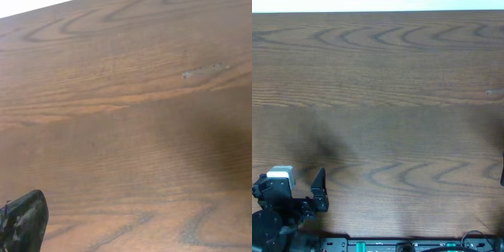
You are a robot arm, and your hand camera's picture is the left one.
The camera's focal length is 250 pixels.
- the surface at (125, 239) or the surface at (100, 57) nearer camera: the surface at (125, 239)
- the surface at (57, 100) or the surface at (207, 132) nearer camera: the surface at (207, 132)
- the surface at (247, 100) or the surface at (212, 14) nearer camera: the surface at (247, 100)
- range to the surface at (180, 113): 391 mm
